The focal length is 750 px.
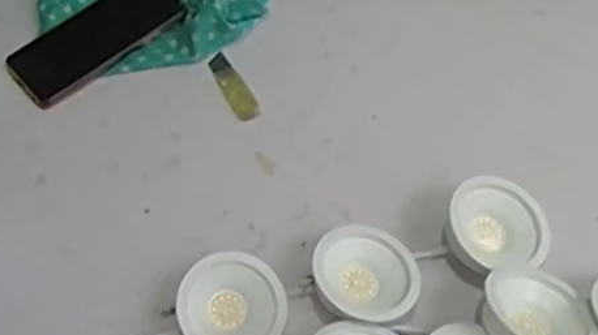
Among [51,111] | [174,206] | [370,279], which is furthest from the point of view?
[51,111]

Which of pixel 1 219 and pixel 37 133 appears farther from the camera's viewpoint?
pixel 37 133

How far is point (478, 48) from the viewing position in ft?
2.18

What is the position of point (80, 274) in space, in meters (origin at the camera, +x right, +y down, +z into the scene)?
(-0.159, 0.078, 0.532)

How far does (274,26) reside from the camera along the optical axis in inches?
27.03

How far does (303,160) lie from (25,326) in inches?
9.49

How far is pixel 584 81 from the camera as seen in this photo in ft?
2.09

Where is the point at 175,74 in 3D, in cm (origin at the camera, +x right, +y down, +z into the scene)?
(-11.0, -8.2, 65.4)

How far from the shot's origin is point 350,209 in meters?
0.57

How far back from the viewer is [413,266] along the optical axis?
50.5 centimetres

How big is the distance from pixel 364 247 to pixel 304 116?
0.15m

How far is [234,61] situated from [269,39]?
0.04 meters

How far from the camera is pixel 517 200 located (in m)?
0.53

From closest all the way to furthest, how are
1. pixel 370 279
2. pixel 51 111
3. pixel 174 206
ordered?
1. pixel 370 279
2. pixel 174 206
3. pixel 51 111

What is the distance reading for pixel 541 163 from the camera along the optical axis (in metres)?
0.59

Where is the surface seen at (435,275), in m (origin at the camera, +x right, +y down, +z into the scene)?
(0.094, 0.075, 0.528)

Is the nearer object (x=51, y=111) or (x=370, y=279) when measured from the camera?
(x=370, y=279)

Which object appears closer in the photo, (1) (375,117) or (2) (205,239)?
(2) (205,239)

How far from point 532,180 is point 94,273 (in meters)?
0.34

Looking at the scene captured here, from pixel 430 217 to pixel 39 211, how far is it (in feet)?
0.97

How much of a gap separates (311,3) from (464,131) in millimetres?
194

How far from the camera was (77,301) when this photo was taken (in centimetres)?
52.1

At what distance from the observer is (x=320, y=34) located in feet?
2.20
